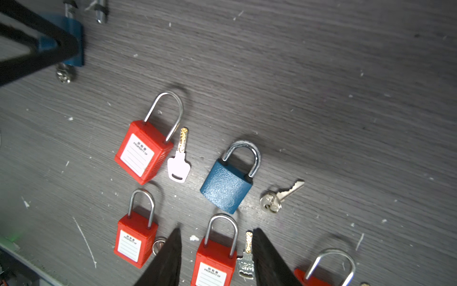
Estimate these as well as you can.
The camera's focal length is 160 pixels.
If the frame were rotated by two half-turns, where would the white-headed key near [179, 161] sit relative to the loose key near [281, 195], right or left? left
Sweeping the white-headed key near [179, 161] away from the loose key near [281, 195] means moving it which way in the image, right or left? left
